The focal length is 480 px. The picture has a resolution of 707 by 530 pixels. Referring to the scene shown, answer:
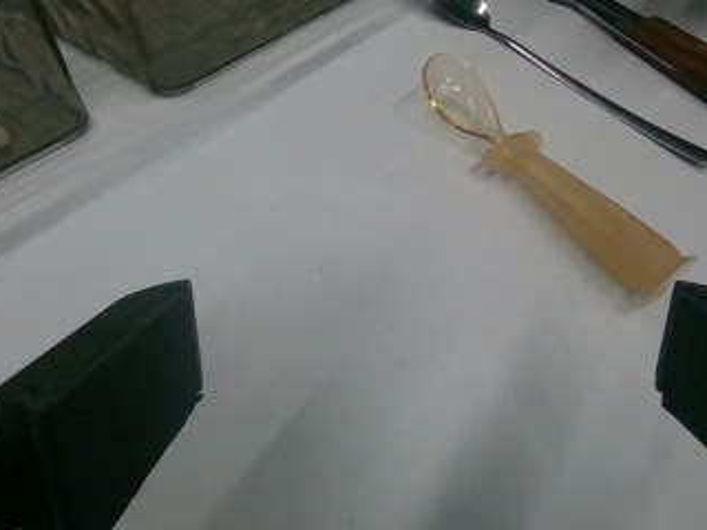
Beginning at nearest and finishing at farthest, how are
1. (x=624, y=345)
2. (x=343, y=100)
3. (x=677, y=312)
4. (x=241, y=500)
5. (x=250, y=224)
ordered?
1. (x=677, y=312)
2. (x=241, y=500)
3. (x=624, y=345)
4. (x=250, y=224)
5. (x=343, y=100)

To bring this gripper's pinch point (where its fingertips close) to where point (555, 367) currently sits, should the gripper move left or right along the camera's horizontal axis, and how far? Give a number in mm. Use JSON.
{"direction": "right", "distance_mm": 42}

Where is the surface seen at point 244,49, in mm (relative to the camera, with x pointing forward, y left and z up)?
(221, 49, 98)

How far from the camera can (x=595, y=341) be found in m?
0.143

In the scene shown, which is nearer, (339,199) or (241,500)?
(241,500)

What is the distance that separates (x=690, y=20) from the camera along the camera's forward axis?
279 mm

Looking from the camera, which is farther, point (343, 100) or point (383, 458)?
point (343, 100)

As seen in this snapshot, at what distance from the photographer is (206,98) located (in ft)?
0.676

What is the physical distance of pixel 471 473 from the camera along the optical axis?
0.390ft

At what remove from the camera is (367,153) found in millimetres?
190

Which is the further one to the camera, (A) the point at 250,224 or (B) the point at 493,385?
(A) the point at 250,224

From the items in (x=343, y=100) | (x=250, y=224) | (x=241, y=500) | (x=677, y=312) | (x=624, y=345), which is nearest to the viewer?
(x=677, y=312)

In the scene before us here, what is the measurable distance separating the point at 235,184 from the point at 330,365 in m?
0.079

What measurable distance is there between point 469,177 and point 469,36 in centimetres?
11.1

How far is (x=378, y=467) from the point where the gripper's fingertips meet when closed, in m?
0.045

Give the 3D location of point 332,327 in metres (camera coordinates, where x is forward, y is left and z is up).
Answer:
(0.143, 0.006, -0.019)

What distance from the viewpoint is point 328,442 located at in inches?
4.83

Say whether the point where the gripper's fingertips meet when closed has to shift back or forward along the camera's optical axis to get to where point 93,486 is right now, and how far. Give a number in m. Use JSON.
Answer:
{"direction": "back", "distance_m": 0.054}

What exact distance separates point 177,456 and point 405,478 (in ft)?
0.184

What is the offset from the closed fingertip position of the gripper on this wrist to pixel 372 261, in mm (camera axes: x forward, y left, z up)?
(46, 11, 9)

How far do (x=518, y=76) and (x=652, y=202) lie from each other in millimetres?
92

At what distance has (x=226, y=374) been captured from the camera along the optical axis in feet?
0.436

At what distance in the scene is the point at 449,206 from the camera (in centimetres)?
17.5

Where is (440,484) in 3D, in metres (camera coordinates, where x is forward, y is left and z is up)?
(0.117, -0.022, -0.054)

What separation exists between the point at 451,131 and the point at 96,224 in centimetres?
13.9

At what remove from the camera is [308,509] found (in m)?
0.113
